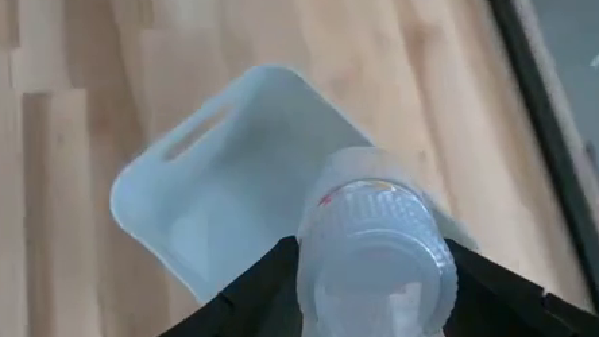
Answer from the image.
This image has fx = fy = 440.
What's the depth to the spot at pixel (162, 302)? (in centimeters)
30cm or so.
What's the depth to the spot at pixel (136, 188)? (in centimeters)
25cm or so.
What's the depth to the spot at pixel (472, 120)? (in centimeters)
36cm or so.
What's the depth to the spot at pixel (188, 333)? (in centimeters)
6cm or so.
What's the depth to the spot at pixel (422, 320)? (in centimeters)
8cm or so.
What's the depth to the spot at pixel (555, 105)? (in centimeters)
36cm or so.
